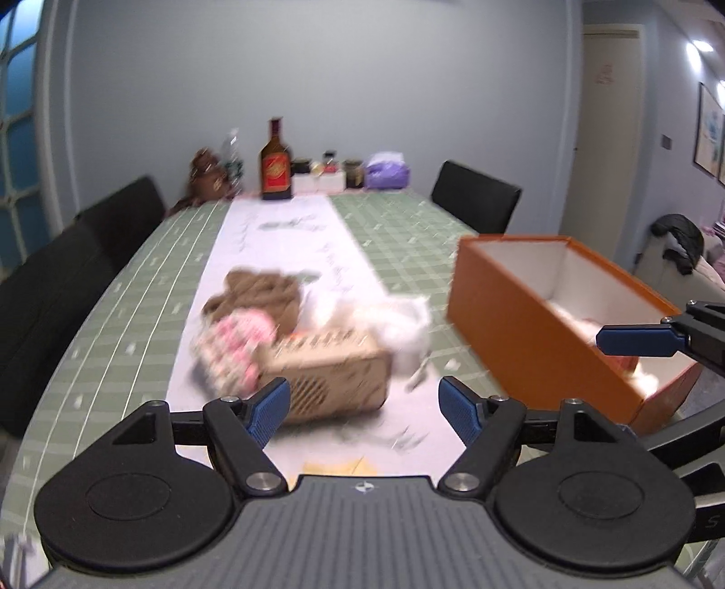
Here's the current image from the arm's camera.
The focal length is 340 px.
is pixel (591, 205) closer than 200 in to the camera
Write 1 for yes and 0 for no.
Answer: 1
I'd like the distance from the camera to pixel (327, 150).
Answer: Approx. 1060 mm
